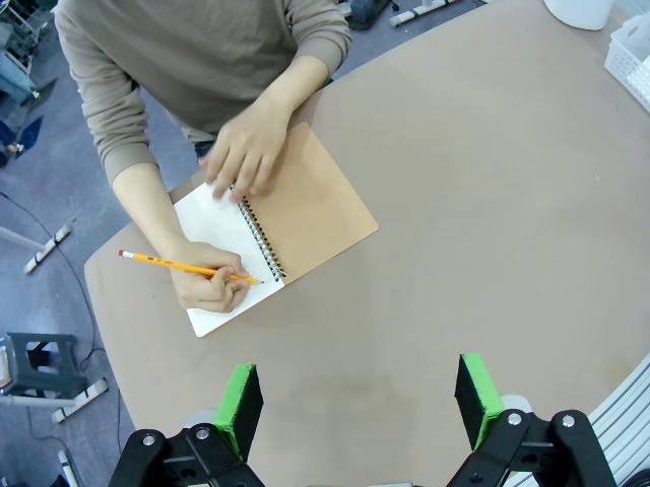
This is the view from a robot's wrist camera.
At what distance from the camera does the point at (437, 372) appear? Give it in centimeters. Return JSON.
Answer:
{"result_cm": 38.9}
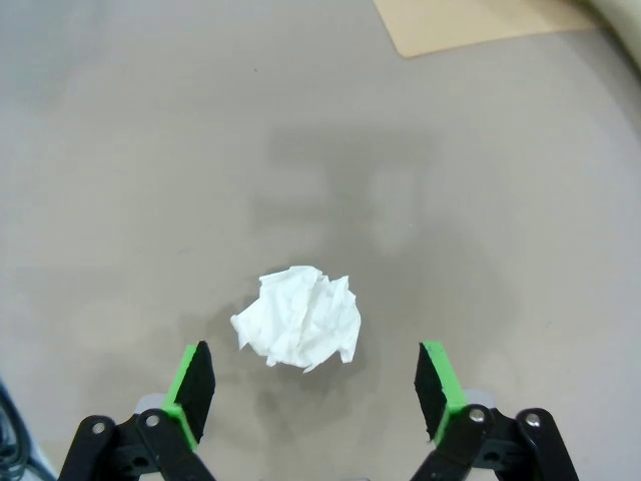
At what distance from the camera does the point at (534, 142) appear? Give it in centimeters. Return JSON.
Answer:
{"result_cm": 16.0}
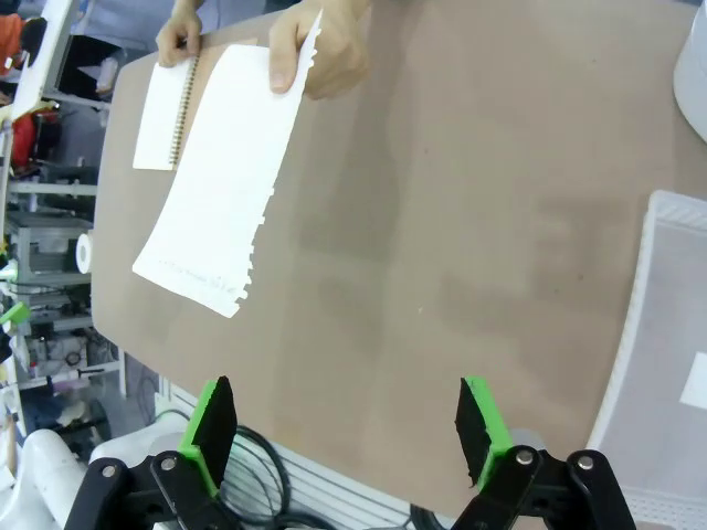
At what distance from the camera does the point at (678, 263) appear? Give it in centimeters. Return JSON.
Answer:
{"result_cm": 27.1}
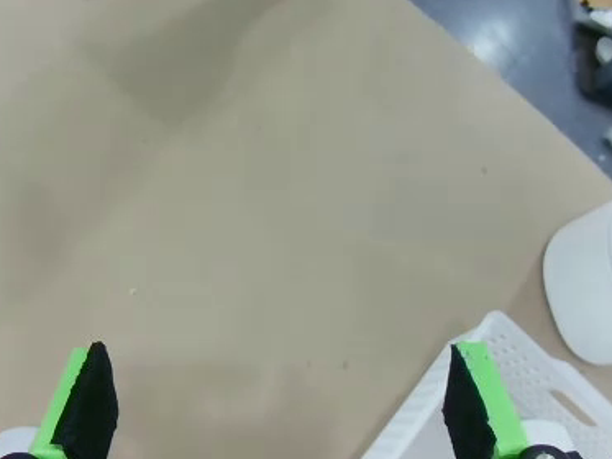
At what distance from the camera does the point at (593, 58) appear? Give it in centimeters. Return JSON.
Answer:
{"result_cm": 176.5}
